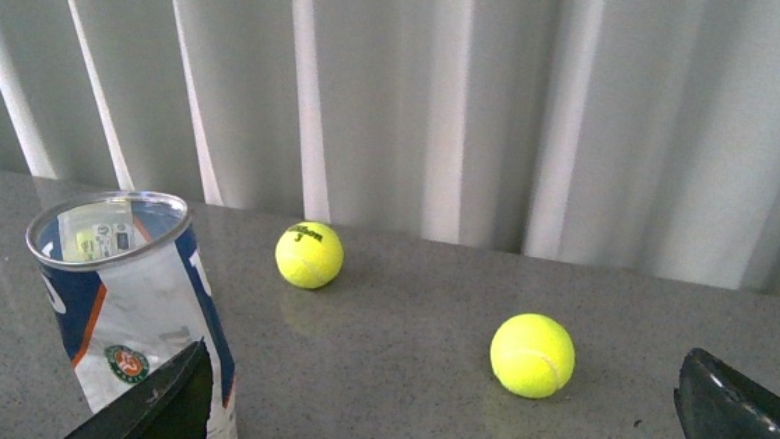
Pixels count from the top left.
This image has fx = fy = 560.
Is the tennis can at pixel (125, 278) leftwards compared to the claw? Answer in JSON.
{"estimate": true}

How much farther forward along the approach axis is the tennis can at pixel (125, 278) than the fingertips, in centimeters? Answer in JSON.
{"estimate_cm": 14.0}

